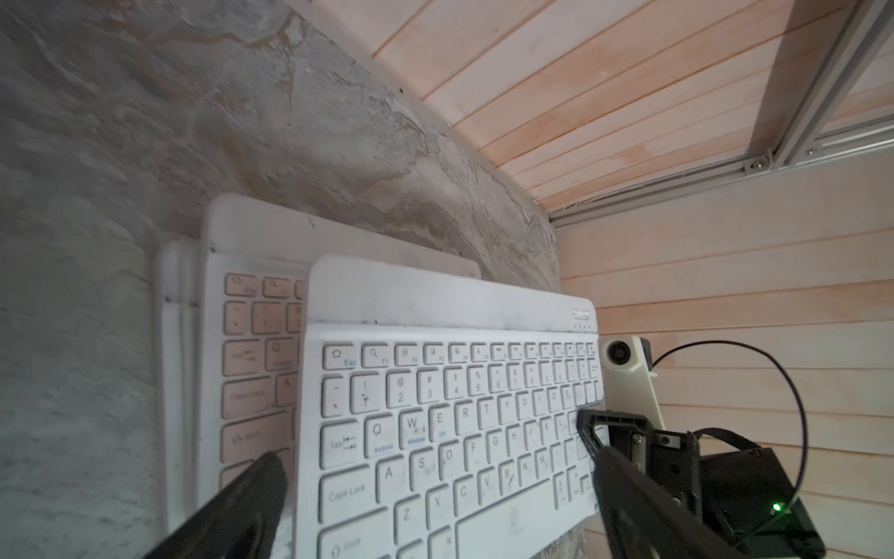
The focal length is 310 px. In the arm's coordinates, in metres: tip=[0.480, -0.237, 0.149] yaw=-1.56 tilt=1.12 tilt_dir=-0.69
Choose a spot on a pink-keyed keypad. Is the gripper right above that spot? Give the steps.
Pink-keyed keypad: pixel (256, 367)
Spot straight below the gripper: (346, 446)
Error right in the picture ≈ -0.016 m
Error up in the picture ≈ 0.029 m
Picture right, in the arm's axes = (cos(yaw), sin(yaw)) = (cos(-1.56), sin(-1.56)) = (0.011, -1.000)
Picture up, in the arm's axes = (-sin(yaw), cos(yaw)) = (1.000, 0.011)
Move = error right · picture right + error up · picture up = -0.016 · (0.011, -1.000) + 0.029 · (1.000, 0.011) = (0.029, 0.016) m
Goal = tip + move = (0.480, -0.237) + (0.029, 0.016) = (0.509, -0.221) m
Length of the move = √(0.029² + 0.016²) = 0.033 m
Lined up (within 0.02 m)? 0.033 ≥ 0.02, so no
